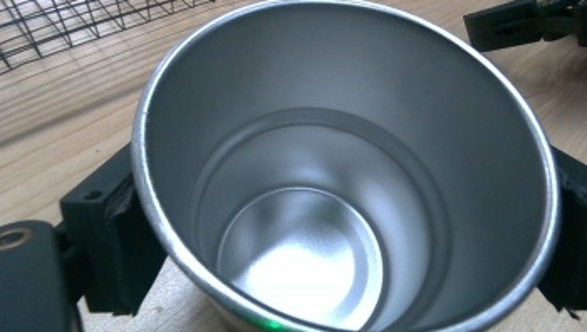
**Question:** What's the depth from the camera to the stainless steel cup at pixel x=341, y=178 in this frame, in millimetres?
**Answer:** 124

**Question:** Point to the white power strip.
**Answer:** Not visible

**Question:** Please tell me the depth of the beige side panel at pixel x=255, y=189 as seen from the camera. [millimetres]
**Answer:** No beige side panel in view

